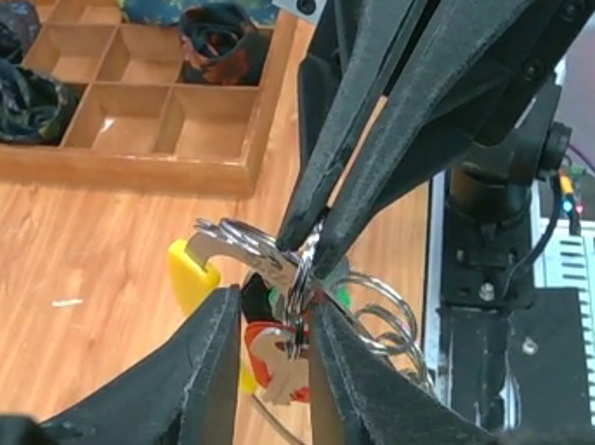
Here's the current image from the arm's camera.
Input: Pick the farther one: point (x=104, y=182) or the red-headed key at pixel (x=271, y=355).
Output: point (x=104, y=182)
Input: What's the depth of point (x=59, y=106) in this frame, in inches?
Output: 24.1
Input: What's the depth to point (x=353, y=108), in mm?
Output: 135
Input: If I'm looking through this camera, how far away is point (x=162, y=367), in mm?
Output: 99
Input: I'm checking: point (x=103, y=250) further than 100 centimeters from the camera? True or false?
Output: False
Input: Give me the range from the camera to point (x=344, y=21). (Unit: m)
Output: 0.173
